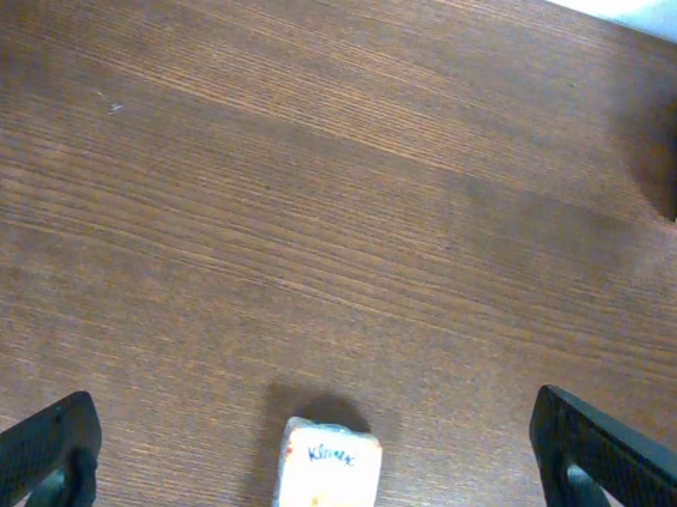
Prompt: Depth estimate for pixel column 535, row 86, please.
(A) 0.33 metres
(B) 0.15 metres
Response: A

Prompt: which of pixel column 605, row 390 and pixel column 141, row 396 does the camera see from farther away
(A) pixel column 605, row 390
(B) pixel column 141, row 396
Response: A

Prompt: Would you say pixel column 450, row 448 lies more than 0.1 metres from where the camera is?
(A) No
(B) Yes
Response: B

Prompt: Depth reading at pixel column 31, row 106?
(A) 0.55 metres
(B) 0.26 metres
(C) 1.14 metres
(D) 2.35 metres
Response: B

